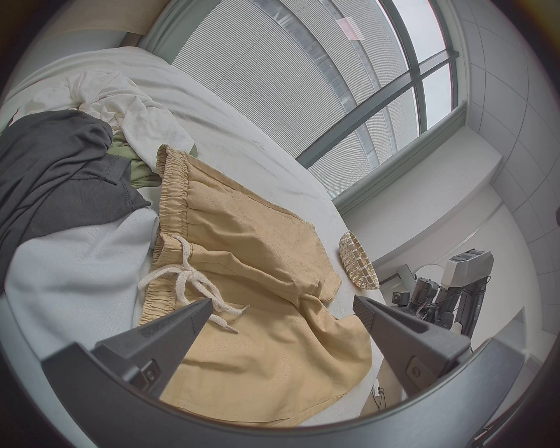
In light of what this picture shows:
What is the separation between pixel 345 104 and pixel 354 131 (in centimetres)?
26.5

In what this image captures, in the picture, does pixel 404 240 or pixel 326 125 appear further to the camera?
pixel 404 240

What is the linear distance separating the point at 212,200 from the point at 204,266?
0.070 meters

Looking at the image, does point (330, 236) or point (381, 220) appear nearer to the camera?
point (330, 236)

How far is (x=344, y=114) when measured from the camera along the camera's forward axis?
1.149 meters

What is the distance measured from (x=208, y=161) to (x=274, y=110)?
1040mm

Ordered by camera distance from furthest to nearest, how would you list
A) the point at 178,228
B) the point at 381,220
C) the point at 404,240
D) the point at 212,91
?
the point at 381,220
the point at 404,240
the point at 212,91
the point at 178,228

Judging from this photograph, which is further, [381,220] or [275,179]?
[381,220]

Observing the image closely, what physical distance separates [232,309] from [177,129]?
316 millimetres

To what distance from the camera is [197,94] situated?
467mm

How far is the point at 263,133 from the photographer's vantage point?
0.940 m

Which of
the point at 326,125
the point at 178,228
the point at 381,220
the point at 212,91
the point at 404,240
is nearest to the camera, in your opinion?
the point at 178,228

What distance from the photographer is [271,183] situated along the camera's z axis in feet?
1.573

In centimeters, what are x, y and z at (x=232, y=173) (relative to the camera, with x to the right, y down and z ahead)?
(-11.2, -12.1, 34.2)

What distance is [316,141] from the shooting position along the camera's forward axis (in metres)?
1.327

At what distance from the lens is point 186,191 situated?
144mm

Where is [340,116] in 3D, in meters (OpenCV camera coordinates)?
(0.565, -0.997, 1.162)

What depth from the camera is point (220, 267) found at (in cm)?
15.0

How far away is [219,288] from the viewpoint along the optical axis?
0.156m

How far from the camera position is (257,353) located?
0.144m

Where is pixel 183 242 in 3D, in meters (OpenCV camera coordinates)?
(-0.090, 0.017, 0.127)

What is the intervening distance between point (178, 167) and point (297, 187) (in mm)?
586

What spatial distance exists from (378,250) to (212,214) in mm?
2078
